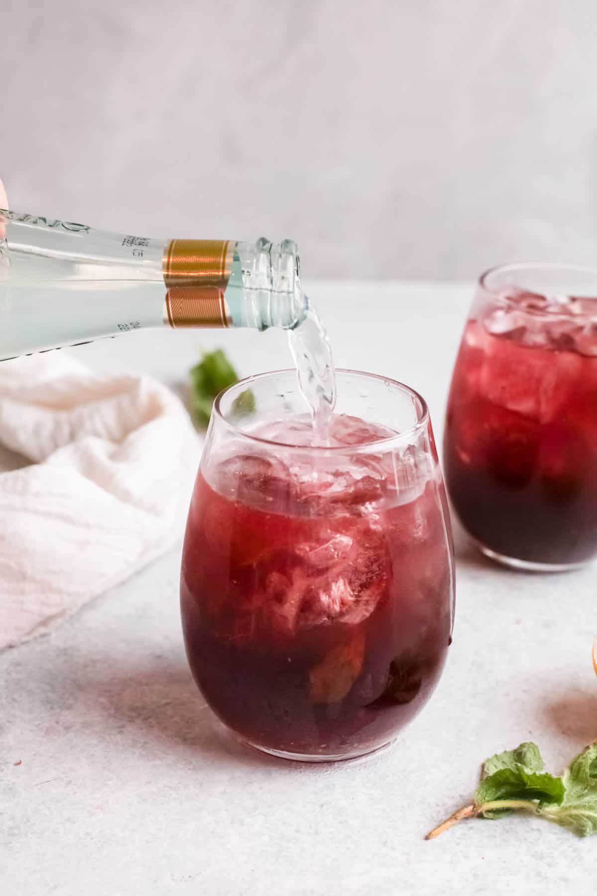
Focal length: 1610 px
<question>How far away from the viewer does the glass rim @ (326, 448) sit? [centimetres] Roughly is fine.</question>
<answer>Approximately 48 cm.</answer>
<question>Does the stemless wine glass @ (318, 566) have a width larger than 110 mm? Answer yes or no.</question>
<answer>No.</answer>
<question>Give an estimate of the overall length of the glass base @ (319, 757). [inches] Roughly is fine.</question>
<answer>Approximately 2 in.</answer>
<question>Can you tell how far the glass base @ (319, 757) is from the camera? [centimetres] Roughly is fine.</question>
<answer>Approximately 52 cm.</answer>
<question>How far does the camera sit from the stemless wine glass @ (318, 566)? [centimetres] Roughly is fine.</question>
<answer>Approximately 49 cm.</answer>
